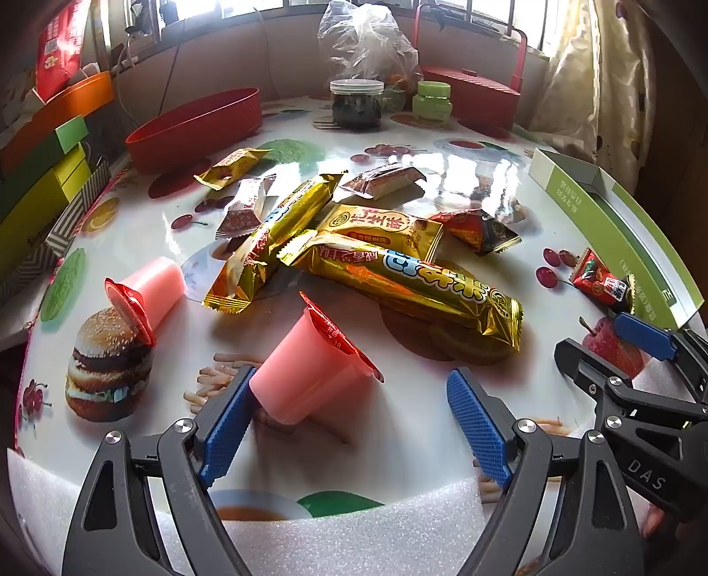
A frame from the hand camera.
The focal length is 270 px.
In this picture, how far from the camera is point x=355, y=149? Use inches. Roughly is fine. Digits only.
10
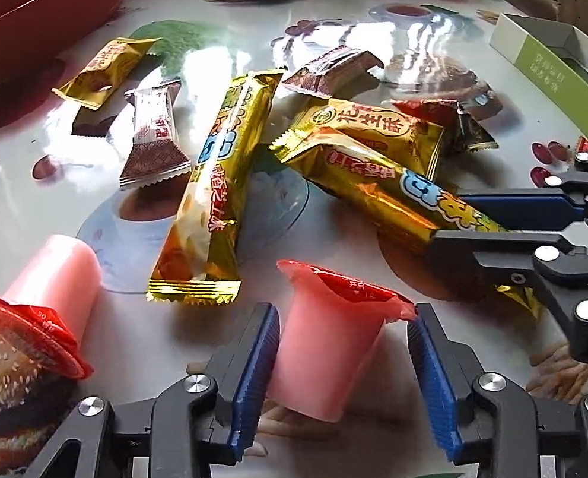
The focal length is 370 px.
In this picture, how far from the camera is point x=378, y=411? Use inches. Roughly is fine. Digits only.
5
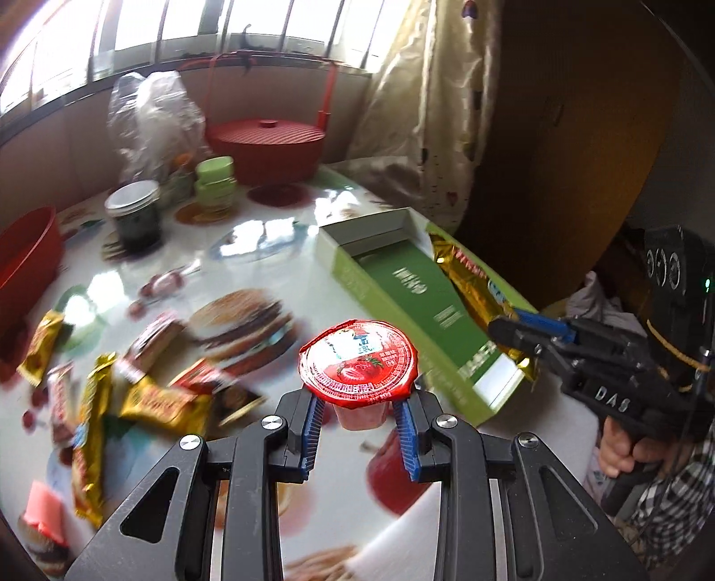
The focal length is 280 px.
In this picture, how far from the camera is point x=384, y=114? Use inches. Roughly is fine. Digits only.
26
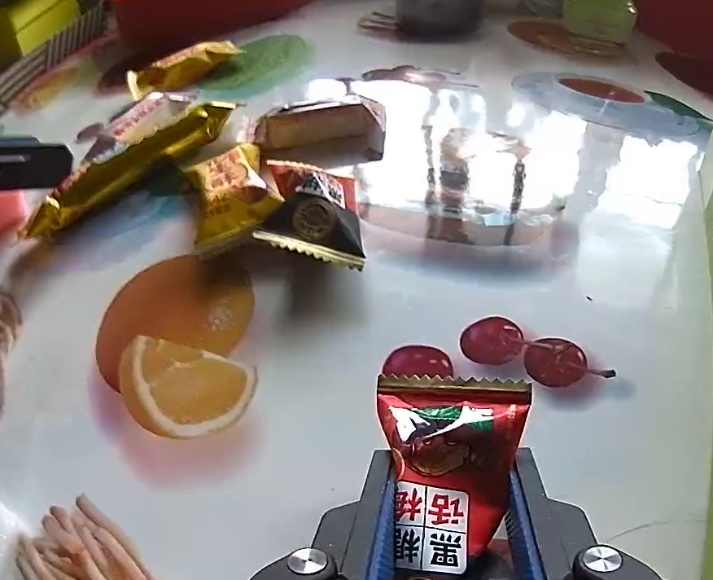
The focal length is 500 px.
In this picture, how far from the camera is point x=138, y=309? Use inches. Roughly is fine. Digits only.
7
